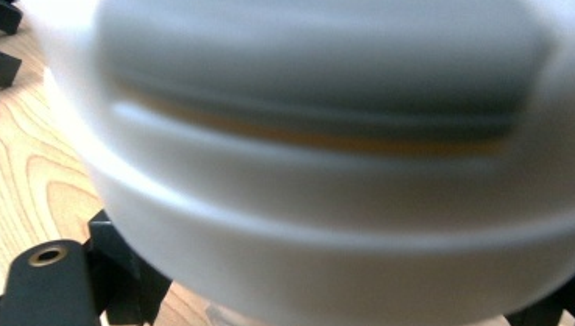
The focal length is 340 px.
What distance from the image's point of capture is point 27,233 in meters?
0.155

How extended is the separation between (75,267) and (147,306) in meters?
0.020

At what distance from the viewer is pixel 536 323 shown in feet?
0.235

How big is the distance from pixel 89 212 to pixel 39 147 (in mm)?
68

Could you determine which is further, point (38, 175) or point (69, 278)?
point (38, 175)

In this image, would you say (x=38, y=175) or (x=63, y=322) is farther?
(x=38, y=175)

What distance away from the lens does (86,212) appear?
0.162 meters

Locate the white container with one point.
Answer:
(326, 131)

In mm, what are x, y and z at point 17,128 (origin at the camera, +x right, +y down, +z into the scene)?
(-169, -22, 207)

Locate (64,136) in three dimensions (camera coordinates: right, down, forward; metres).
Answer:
(-0.134, -0.016, 0.200)

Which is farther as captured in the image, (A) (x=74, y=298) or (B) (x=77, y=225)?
(B) (x=77, y=225)

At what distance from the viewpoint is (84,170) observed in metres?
0.183

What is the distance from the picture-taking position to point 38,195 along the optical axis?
17.0 cm

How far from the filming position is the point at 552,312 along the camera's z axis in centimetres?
7.1

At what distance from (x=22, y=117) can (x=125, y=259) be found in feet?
0.675

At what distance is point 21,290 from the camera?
55 mm

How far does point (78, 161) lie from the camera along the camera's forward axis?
0.613 feet
